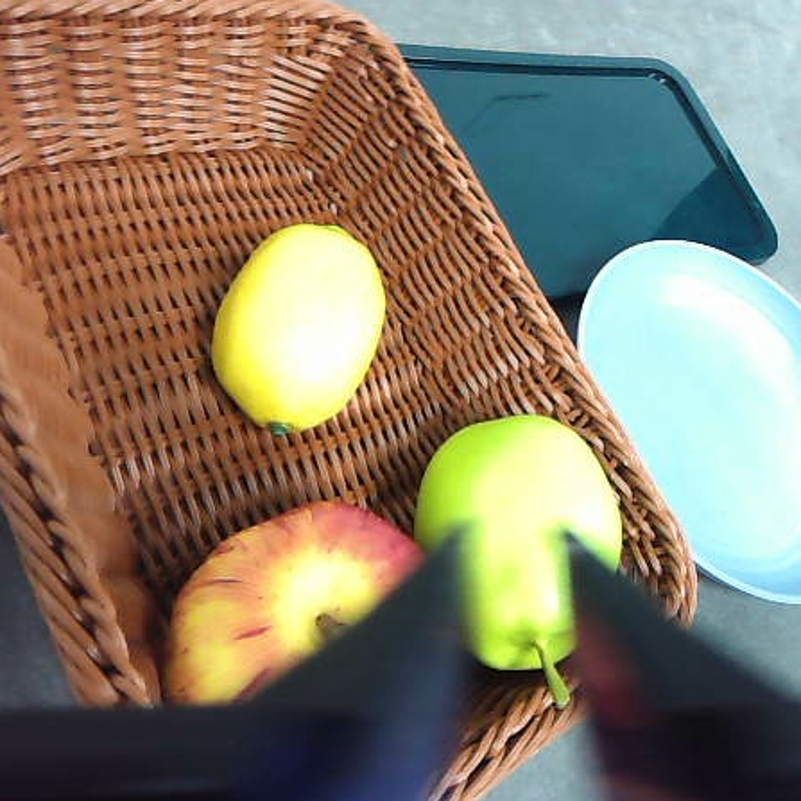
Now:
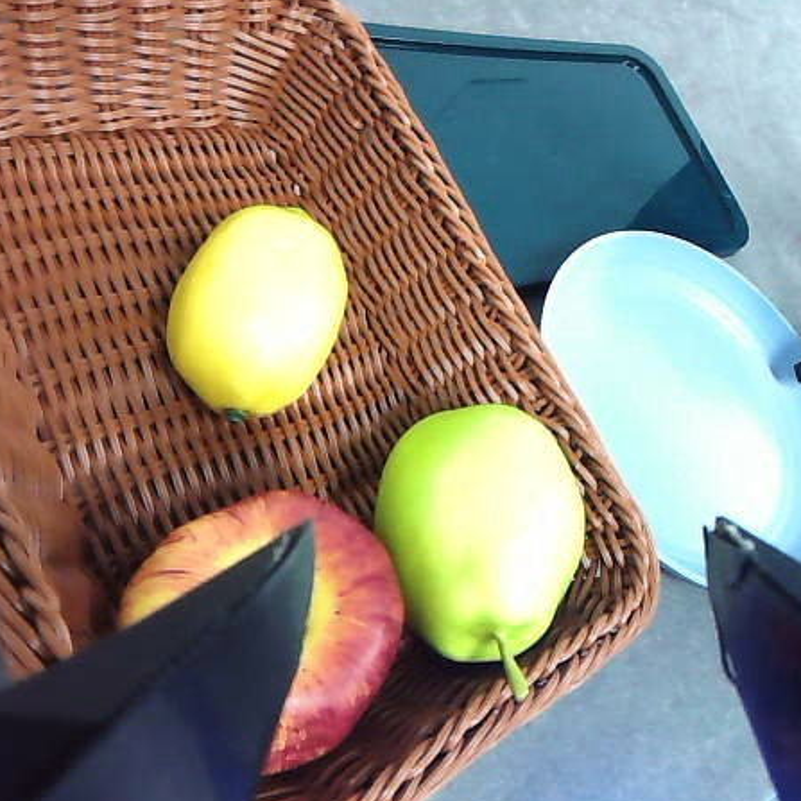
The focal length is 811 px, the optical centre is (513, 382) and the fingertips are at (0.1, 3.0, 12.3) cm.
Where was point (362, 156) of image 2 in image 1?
[397, 174]
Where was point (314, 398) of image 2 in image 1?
[353, 411]
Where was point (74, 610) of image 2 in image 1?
[128, 619]
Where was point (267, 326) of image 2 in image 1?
[309, 341]
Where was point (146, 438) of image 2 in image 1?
[192, 451]
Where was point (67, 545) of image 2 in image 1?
[119, 556]
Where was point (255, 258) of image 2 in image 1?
[296, 276]
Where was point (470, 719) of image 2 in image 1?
[512, 727]
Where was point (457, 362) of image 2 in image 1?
[492, 374]
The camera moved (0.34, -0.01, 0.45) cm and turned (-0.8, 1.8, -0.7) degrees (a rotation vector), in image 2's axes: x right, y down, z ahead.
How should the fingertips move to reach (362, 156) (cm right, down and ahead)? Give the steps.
In image 1: (397, 174)
Lens distortion: small, but the point shifts too little to triangulate reliably
Depth by eye ~ 33.9 cm
Right of the camera = (x - centre x) * depth / focal length = (362 - 513) * 33.9 / 811 = -6.3 cm
Down from the camera = (y - centre y) * depth / focal length = (156 - 382) * 33.9 / 811 = -9.4 cm
From the fingertips = (right, down, depth) - fingertips = (-6.3, -9.4, 33.9) - (0.1, 3.0, 12.3) = (-6.4, -12.4, 21.6) cm
Between the fingers? no
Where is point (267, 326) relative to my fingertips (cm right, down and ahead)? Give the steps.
In image 1: (309, 341)
Lens distortion: small
With the camera's turn undone = (309, 341) rotated by (0.8, -1.8, 0.7) degrees = (282, 327)
Parallax in x = 282 - 267 = 15 px
Pixels from centre = 282 - 513 = -231 px
Depth = (focal length * move right - pixels from centre * move ahead) / parallax = (811 * 0.34 - (-231) * 0.45) / 15 = (275.74 - (-103.95)) / 15 = 379.69 / 15 = 25.3 cm
Right of the camera = (x - centre x) * depth / focal length = (267 - 513) * 25.3 / 811 = -7.7 cm
Down from the camera = (y - centre y) * depth / focal length = (326 - 382) * 25.3 / 811 = -1.7 cm
From the fingertips = (right, down, depth) - fingertips = (-7.7, -1.7, 25.3) - (0.1, 3.0, 12.3) = (-7.8, -4.7, 13.0) cm
Between the fingers? no
